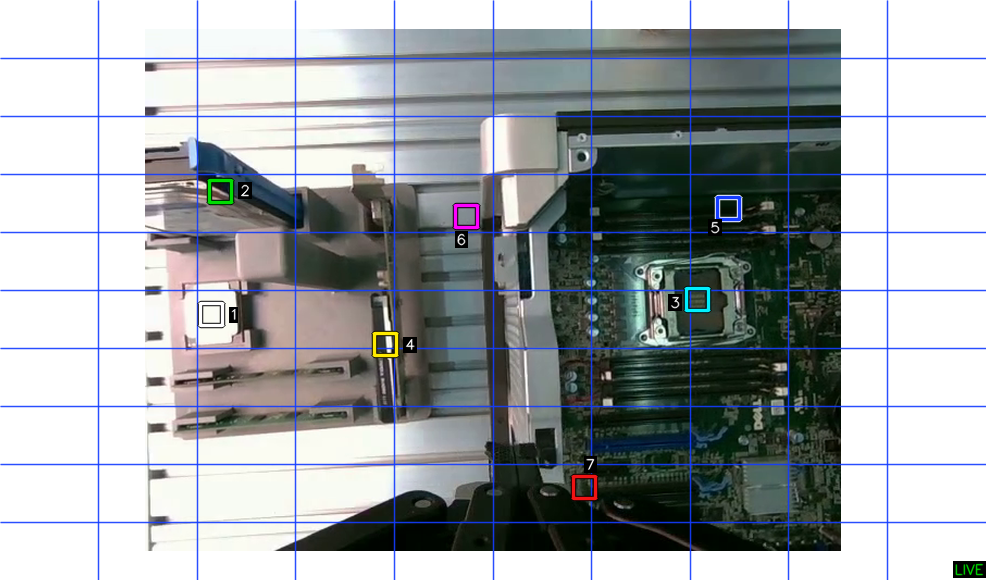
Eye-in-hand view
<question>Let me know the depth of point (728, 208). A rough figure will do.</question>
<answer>Approx. 0.37m.</answer>
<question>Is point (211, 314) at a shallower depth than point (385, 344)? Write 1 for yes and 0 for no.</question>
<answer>0</answer>
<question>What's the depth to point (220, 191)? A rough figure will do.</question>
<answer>Approx. 0.24m.</answer>
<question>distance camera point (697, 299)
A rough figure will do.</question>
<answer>Approx. 0.37m.</answer>
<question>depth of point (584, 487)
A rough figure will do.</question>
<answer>Approx. 0.36m.</answer>
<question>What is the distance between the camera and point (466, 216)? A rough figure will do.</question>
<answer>Approx. 0.39m.</answer>
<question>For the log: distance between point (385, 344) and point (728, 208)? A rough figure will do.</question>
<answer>Approx. 0.31m.</answer>
